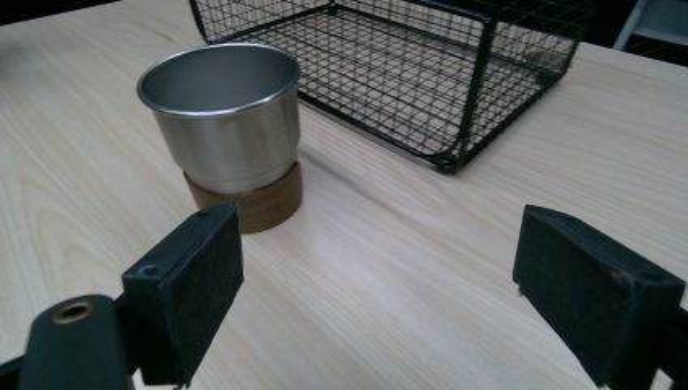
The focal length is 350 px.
<question>Which of these two is further from the camera: the point at 442,197, the point at 159,312?</question>
<answer>the point at 442,197</answer>
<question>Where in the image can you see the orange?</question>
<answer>I can't tell, because I don't see any orange.</answer>
<question>How far off is the point at 382,358 from whoever took this picture? Give it in centimetres. Round it.</question>
<answer>16cm</answer>
<question>Of the point at 529,348 and the brown coaster, which one is farther from the camera?</question>
<answer>the brown coaster</answer>
